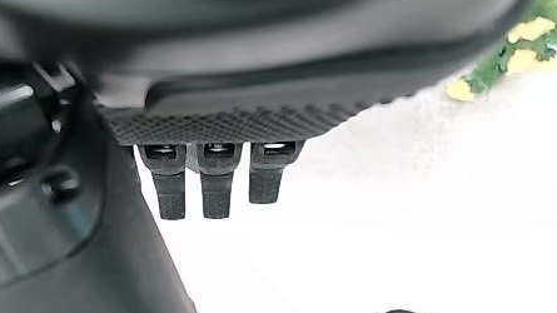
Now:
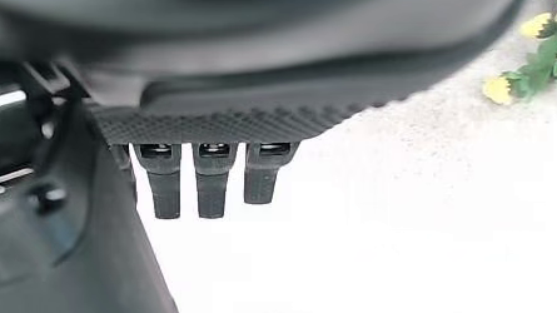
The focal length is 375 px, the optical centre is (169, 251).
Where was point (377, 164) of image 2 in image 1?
[380, 168]
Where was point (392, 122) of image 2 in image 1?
[382, 132]
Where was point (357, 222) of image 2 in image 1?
[377, 217]
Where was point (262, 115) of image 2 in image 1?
on the gripper
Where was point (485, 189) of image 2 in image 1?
[474, 168]
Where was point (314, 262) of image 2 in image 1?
[350, 259]
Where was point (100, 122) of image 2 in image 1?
on the gripper
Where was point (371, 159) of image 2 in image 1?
[373, 165]
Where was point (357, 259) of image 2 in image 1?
[386, 248]
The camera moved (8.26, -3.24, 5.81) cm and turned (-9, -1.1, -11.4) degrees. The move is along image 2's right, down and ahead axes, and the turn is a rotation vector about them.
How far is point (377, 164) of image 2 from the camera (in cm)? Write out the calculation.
In image 1: (380, 168)
Lens distortion: small
With the camera's turn undone = (380, 168) rotated by (9, 1.1, 11.4) degrees = (417, 150)
Disparity in x = 417 - 377 = 40 px
Pixels from centre = 417 - 169 = 248 px
Depth = (focal length * move right - pixels from centre * move ahead) / disparity = (375 * 8.26 - 248 * 5.81) / 40 = (3097.5 - 1440.88) / 40 = 1656.62 / 40 = 41.4 cm
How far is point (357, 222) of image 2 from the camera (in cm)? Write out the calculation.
In image 1: (377, 217)
Lens distortion: small
With the camera's turn undone = (377, 217) rotated by (9, 1.1, 11.4) degrees = (399, 200)
Disparity in x = 399 - 357 = 42 px
Pixels from centre = 399 - 169 = 230 px
Depth = (focal length * move right - pixels from centre * move ahead) / disparity = (375 * 8.26 - 230 * 5.81) / 42 = (3097.5 - 1336.3) / 42 = 1761.2 / 42 = 41.9 cm
